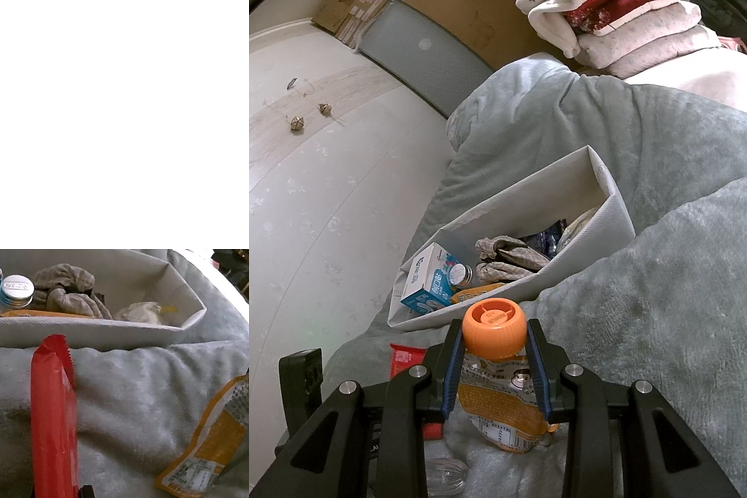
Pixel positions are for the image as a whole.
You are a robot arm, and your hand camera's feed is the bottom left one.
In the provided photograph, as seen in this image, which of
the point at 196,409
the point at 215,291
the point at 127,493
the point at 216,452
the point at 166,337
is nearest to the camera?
the point at 127,493

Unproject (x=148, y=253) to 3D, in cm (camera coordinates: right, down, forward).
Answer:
(6.5, -25.1, 44.2)

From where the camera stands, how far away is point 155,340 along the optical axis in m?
0.215

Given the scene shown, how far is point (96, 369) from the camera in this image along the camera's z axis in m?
0.159

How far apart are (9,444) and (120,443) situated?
0.073 m

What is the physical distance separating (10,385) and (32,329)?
0.046 m

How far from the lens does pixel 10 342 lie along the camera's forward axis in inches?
5.60

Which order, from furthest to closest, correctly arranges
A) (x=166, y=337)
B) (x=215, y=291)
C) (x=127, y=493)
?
(x=215, y=291) → (x=166, y=337) → (x=127, y=493)

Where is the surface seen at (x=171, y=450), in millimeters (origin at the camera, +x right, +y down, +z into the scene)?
(37, 54, 167)

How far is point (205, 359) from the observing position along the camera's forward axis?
21.7 centimetres

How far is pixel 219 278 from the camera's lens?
964 millimetres

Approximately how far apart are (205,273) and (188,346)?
0.849 m

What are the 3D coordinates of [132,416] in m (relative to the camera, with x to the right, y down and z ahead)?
(0.005, 0.029, 0.162)

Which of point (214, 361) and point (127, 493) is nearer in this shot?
point (127, 493)

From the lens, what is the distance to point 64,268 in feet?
0.710

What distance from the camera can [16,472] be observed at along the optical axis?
9.7 centimetres

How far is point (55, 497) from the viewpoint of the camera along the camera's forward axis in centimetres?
6.5

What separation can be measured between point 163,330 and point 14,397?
14.4cm

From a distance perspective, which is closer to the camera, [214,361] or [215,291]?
[214,361]

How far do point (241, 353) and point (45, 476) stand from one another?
0.230m

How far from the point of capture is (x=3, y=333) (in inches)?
5.29

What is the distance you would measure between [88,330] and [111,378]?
4.1 cm

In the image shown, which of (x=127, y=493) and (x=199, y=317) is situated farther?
(x=199, y=317)
